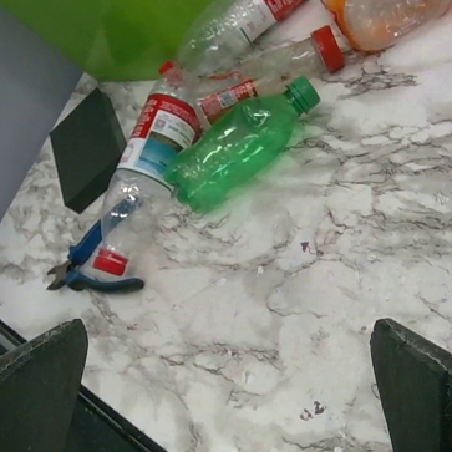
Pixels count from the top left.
(1) If this image were split down the middle into two tiles, which tile would hold the red cap @ (325, 42), right or left?
Solution: Right.
(2) If the gripper moved sideways into the orange bottle @ (379, 3), which side of the gripper, left or right, would lead into the contact, as the camera sees it?
Solution: Right.
(3) Reading the photo right to left like a line of Arabic text, do you come to the orange bottle @ (379, 3) before or after the photo's centre?
Solution: Before.
